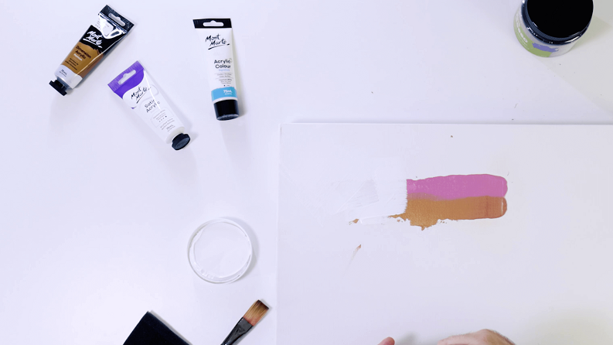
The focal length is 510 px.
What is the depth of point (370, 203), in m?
0.675
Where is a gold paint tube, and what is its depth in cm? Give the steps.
Position in the image: (90, 49)
Edge pixels: (56, 90), (120, 15)
Size in the image = sqrt((120 - 56)**2 + (90 - 15)**2) = 99 px
True size ~ 13.7 cm
Depth = focal length * true size / size in the image = 510 * 13.7 / 99 = 70.6 cm
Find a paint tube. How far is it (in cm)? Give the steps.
Position in the image: (219, 64)
Edge pixels: (212, 18), (228, 118)
Size in the image = sqrt((228 - 212)**2 + (118 - 18)**2) = 101 px
True size ~ 13.9 cm
Depth = focal length * true size / size in the image = 510 * 13.9 / 101 = 70.2 cm
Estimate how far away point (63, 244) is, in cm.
70.3
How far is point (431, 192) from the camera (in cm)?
67.4
